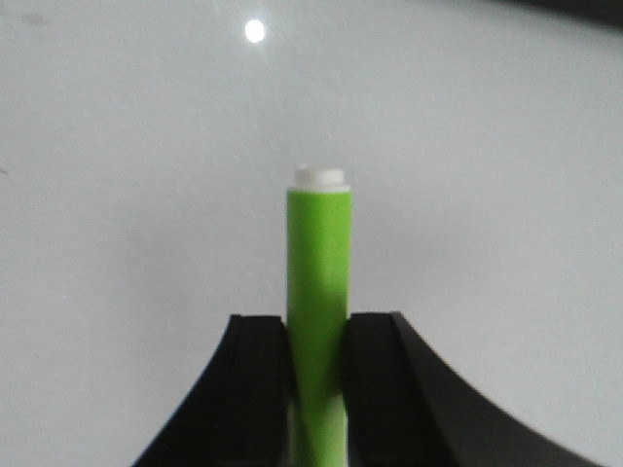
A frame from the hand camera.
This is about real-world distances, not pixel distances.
What is the distance between the spot at (288,126) and the spot at (126,103), measured point to point? 0.075 m.
Report the depth value at the spot at (288,126). 0.214 m.
Depth reading at the spot at (126,103)? 0.219 m.
Less than 0.09 m between the lens and the spot at (222,191)? Reply YES or NO. NO.
The spot at (513,23) is how far from the camera? 0.212 m.
What's the distance to the spot at (468,89) from the camera position? 0.211 m.
Say whether the spot at (242,184) is located less than 0.1 m from the camera that shot this. Reply YES or NO. NO.
From this vantage point, how far off is the spot at (151,112)? 0.218 m.
